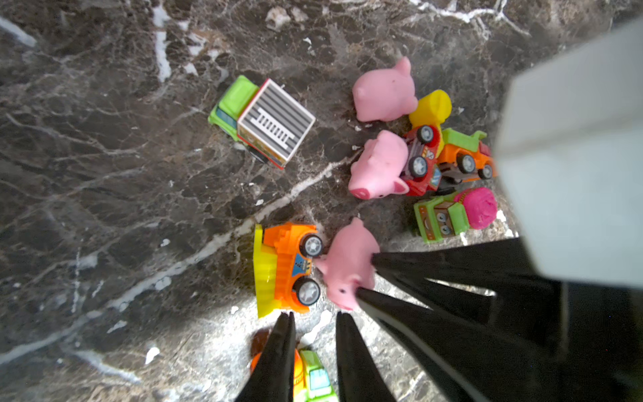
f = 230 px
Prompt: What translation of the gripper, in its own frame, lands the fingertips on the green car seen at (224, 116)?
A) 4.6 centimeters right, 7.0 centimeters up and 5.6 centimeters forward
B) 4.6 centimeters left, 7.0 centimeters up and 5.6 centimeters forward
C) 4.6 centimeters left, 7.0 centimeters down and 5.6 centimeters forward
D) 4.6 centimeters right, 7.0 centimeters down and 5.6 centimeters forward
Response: B

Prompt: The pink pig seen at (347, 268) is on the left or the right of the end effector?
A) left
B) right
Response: B

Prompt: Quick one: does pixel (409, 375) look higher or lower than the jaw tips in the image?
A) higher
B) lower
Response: B

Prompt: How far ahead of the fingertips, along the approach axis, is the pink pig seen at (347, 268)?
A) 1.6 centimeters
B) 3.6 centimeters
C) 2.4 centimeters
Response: B

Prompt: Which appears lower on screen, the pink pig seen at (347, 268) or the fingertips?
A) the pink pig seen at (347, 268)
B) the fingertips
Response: B

